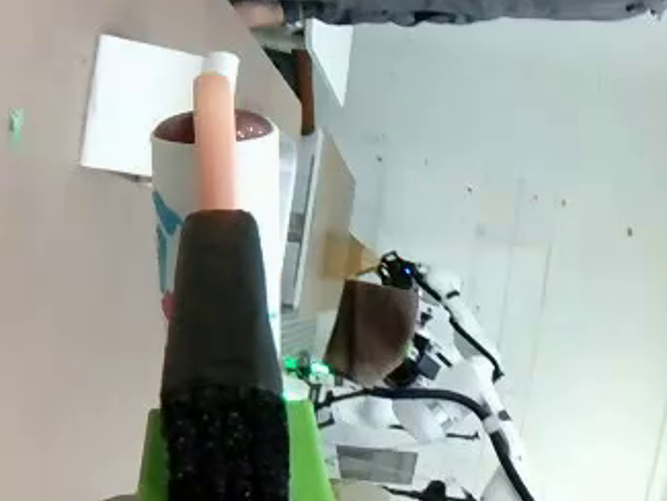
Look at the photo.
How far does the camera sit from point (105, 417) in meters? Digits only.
0.63
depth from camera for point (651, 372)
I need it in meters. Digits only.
3.91
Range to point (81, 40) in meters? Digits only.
0.50
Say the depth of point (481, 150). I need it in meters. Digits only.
4.19
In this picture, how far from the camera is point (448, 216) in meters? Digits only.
4.18
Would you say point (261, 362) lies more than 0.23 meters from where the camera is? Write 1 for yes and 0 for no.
0
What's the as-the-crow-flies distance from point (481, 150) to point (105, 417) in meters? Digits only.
3.78
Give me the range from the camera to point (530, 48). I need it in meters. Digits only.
4.17
